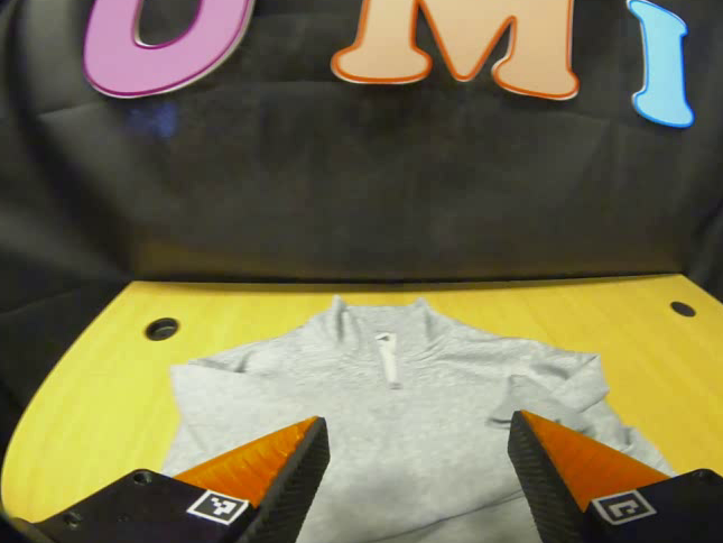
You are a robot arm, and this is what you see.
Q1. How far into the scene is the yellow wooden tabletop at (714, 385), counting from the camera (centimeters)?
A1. about 27.9 centimeters

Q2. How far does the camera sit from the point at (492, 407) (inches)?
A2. about 12.0 inches

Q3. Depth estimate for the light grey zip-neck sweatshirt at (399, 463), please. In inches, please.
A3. about 10.1 inches

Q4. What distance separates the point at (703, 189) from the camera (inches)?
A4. about 16.5 inches

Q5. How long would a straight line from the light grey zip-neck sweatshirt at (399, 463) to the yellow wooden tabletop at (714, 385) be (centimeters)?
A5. about 43.6 centimeters

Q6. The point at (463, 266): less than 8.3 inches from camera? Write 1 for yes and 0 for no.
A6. 0

